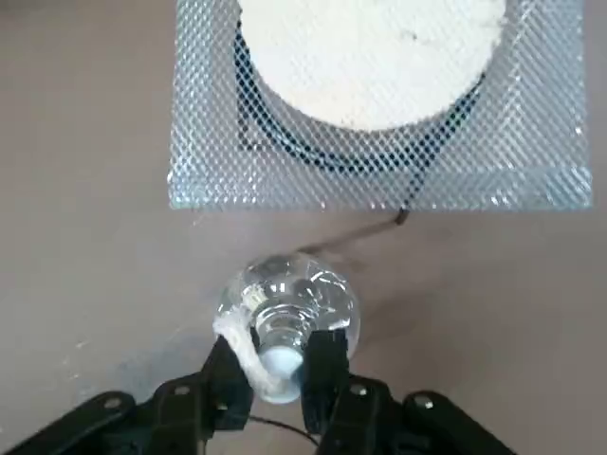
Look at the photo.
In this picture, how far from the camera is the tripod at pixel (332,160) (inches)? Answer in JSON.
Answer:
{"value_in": 5}
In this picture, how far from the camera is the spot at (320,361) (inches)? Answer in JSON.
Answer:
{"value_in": 5}
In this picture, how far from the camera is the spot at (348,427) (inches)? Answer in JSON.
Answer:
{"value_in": 3}
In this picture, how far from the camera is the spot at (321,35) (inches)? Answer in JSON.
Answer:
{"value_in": 5}
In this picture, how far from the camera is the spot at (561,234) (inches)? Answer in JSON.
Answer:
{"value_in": 9}
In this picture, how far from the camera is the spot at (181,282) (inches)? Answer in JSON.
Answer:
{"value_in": 10}
